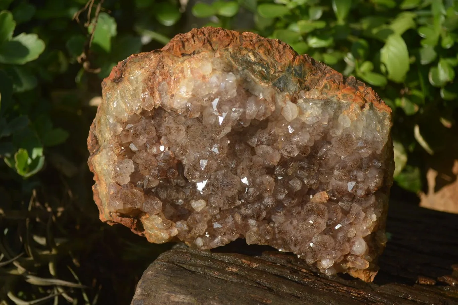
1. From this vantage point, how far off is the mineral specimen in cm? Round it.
36
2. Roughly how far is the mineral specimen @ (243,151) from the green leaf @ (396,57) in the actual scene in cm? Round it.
17
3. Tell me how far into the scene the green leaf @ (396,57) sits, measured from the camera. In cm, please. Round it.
47
